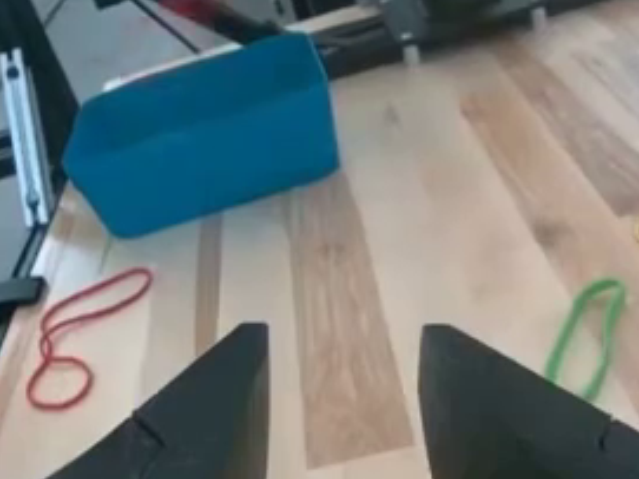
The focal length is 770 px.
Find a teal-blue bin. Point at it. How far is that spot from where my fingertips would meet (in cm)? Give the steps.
Where the fingertips would meet: pixel (348, 349), depth ≈ 10.9 cm
Teal-blue bin: pixel (201, 140), depth ≈ 49.6 cm
Forward = object depth - fingertip depth = 49.6 - 10.9 = 38.7 cm
Right of the fingertips ≈ -5.7 cm
Down from the fingertips ≈ -6.9 cm
Distance = √(forward² + right² + down²) = √(38.7² + (-5.7)² + (-6.9)²) = 39.7 cm
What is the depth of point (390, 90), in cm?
60.7
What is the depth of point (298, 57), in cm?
57.9
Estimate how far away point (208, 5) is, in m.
0.617
